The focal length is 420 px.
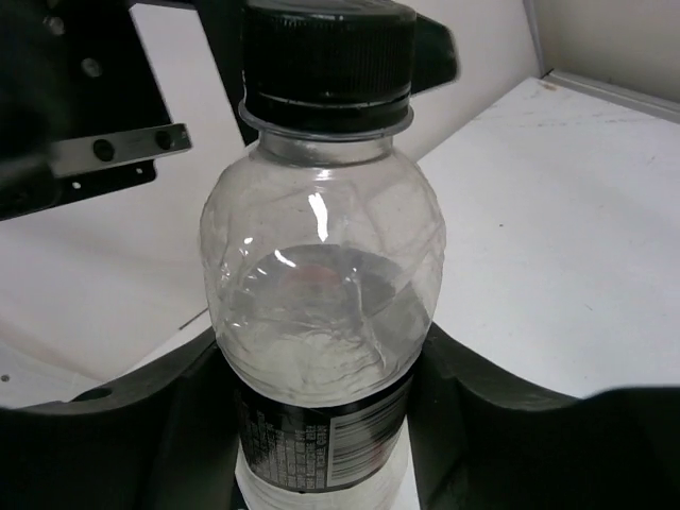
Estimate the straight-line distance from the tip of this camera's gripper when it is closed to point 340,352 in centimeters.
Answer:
6.9

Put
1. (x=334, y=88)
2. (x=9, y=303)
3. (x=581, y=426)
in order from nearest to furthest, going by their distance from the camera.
(x=581, y=426) → (x=334, y=88) → (x=9, y=303)

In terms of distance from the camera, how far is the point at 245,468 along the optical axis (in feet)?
0.358

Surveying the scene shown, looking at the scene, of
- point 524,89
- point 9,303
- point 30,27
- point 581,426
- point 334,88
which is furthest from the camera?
point 524,89

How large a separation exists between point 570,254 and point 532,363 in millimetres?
149

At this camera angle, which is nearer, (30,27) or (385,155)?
(385,155)

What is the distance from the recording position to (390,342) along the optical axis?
0.084 metres

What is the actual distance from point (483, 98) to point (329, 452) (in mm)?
798

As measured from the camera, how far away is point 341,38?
0.063m

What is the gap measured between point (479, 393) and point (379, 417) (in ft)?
0.094

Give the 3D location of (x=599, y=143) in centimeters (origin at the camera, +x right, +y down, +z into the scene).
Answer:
(36.5, -16.2, 58.9)

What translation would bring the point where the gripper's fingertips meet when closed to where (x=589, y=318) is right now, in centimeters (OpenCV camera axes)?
(27.5, 4.7, 30.6)

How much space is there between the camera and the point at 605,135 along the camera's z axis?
59.4 cm

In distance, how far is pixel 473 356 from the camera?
3.73 inches

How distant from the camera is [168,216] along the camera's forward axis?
2.171ft

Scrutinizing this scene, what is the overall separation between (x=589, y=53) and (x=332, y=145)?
794 millimetres

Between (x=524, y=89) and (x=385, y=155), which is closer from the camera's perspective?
(x=385, y=155)

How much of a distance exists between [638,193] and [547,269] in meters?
0.148

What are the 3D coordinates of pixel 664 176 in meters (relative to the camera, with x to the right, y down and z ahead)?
(0.397, -0.100, 0.511)

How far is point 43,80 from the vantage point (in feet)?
0.361

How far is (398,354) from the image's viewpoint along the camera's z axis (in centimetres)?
8.7

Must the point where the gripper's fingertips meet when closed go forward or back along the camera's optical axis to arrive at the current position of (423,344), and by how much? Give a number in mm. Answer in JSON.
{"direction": "back", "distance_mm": 48}

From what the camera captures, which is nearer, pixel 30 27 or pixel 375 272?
pixel 375 272

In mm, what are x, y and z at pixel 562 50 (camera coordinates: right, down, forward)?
(385, -362, 724)

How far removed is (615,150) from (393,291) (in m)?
0.630

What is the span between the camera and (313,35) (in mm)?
63

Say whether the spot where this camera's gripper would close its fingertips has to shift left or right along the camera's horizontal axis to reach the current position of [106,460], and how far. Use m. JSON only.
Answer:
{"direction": "left", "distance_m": 0.026}
